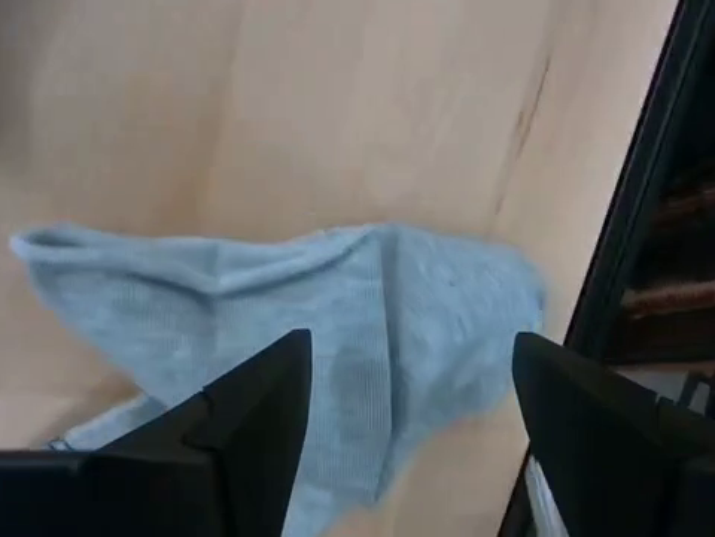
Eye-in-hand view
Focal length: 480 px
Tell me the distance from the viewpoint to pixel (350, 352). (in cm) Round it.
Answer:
21cm.
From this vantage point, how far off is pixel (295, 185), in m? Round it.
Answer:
0.19m.
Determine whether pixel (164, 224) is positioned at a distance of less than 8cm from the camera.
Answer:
Nope.
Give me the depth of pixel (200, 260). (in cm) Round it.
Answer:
18cm.
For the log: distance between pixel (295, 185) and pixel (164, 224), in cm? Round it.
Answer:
5cm.
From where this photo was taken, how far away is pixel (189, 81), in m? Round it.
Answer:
0.17m.
